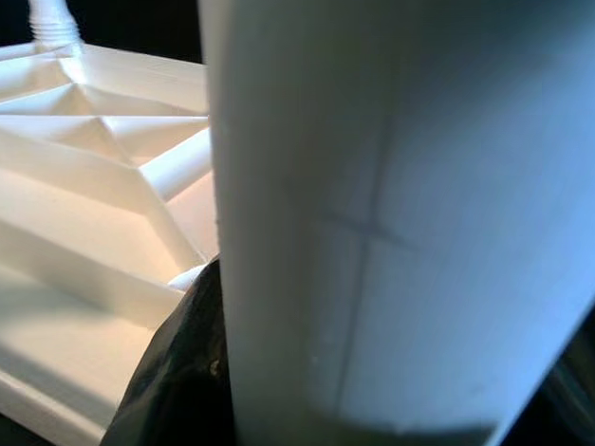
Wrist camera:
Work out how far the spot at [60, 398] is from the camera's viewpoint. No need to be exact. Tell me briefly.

The camera sees the spot at [60, 398] at a depth of 0.13 meters.

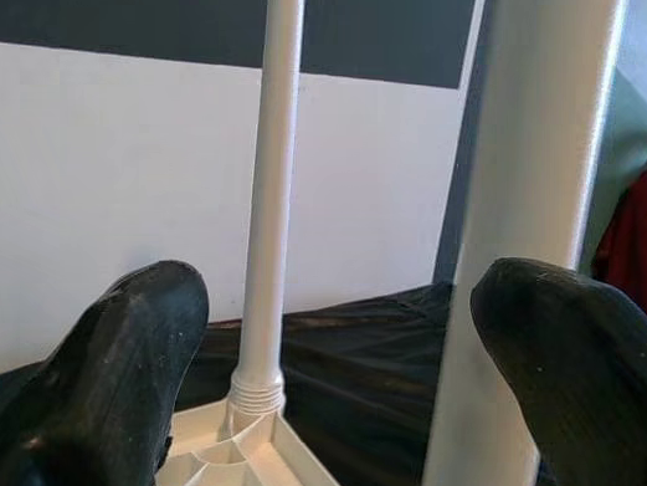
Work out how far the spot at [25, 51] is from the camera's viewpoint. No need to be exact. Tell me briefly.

The camera sees the spot at [25, 51] at a depth of 0.56 meters.

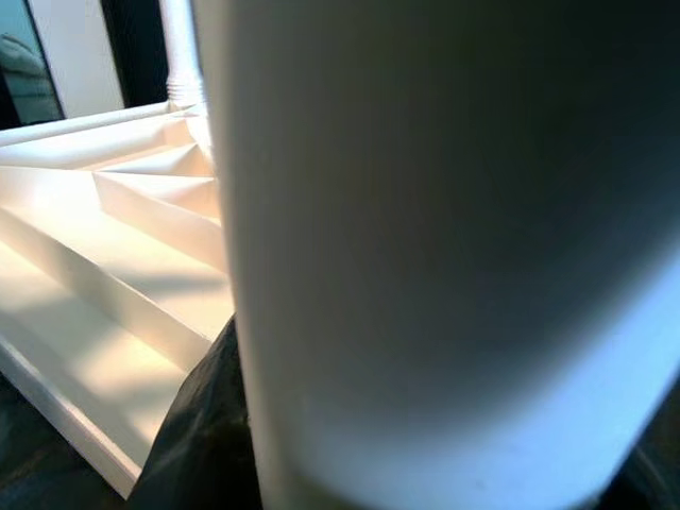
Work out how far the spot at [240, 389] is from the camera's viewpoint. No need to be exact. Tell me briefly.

The camera sees the spot at [240, 389] at a depth of 0.06 meters.

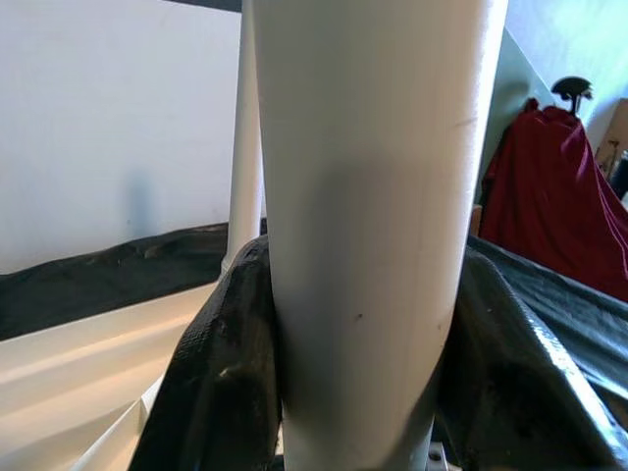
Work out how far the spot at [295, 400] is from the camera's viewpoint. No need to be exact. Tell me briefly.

The camera sees the spot at [295, 400] at a depth of 0.07 meters.

